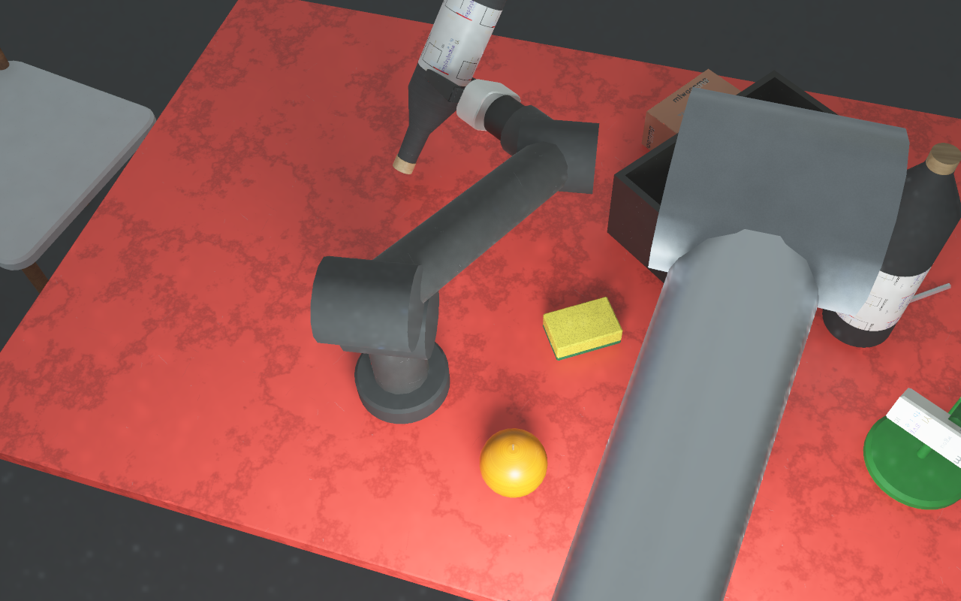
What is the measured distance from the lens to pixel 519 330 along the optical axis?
4.064 ft

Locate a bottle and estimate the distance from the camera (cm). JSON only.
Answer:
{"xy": [451, 61], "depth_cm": 126.1}

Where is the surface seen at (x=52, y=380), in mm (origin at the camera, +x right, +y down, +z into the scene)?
(-550, 103, 1220)

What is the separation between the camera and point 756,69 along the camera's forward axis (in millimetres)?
2617

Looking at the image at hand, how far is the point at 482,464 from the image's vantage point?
1.079 metres

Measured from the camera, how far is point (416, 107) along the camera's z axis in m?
1.302

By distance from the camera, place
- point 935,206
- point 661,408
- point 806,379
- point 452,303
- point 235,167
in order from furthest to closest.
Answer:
point 235,167 > point 452,303 > point 806,379 > point 935,206 > point 661,408

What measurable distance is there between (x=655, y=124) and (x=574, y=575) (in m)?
0.977

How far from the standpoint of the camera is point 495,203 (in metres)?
1.061

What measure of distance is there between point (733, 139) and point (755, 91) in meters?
0.860

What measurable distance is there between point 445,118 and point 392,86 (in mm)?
221

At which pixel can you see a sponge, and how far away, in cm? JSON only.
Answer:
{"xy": [582, 328], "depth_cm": 120.2}

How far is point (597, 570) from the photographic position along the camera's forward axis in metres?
0.476

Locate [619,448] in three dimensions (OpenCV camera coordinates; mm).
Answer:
(73, 78, 500)

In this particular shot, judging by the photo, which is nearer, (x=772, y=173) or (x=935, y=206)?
(x=772, y=173)

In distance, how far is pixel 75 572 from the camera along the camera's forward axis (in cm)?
189.0

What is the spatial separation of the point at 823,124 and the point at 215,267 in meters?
0.974

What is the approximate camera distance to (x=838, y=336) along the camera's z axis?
3.967ft

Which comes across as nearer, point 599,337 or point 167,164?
point 599,337
